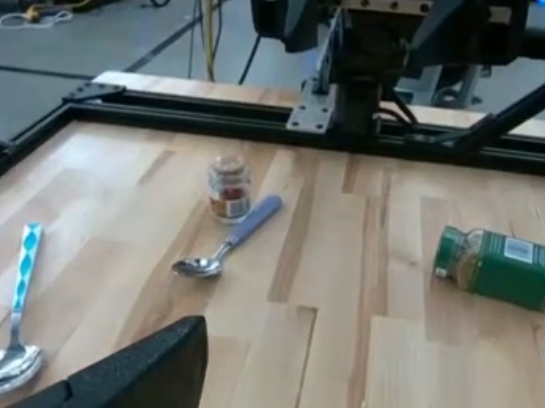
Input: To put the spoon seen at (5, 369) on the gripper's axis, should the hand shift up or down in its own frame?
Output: down
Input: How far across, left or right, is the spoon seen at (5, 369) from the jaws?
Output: 0.224 meters to the left
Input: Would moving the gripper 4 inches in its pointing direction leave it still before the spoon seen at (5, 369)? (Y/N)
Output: Y
